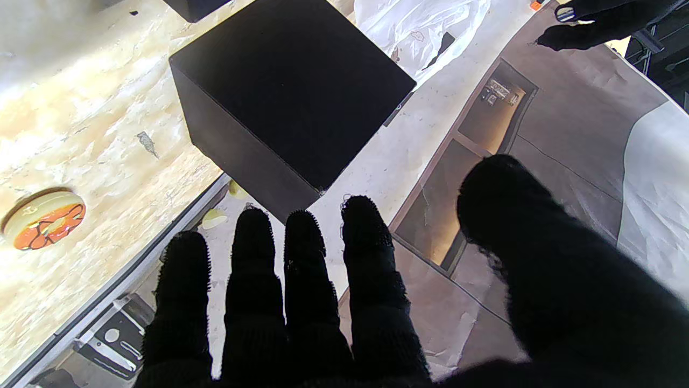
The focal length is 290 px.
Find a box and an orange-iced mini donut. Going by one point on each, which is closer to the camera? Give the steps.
Box: at (291, 92), depth ~ 22.2 cm
Orange-iced mini donut: at (46, 219), depth ~ 19.6 cm
Compare the depths: 19.6 < 22.2
Closer: orange-iced mini donut
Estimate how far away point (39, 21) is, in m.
0.123
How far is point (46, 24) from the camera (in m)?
0.126
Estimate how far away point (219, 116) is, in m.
0.220
